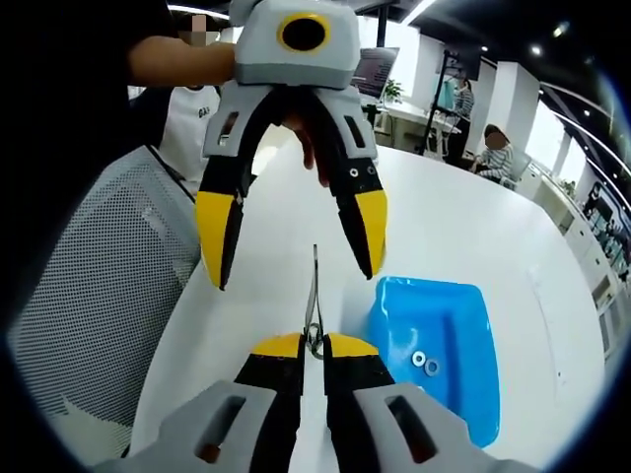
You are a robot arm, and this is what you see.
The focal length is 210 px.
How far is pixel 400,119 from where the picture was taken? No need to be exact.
220 cm
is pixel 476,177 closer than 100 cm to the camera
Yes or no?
yes
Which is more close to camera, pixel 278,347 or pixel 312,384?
pixel 278,347
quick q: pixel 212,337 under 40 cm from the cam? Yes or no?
yes
